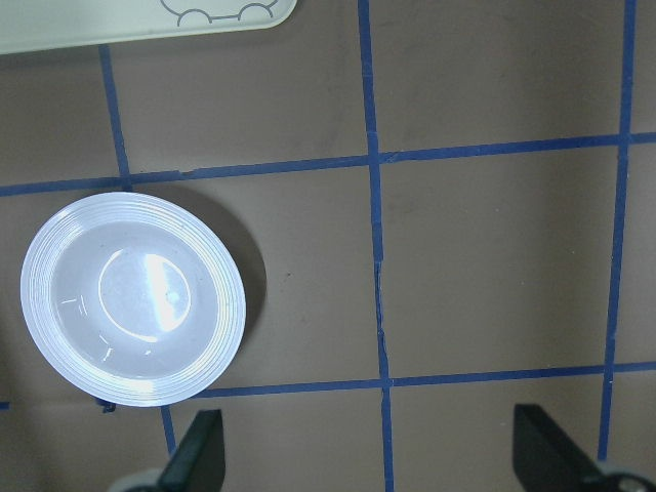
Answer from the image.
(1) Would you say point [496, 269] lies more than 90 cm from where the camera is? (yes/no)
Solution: No.
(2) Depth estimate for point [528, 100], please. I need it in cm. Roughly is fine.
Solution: 44
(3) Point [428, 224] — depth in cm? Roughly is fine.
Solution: 47
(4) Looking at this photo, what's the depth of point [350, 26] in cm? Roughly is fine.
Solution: 43
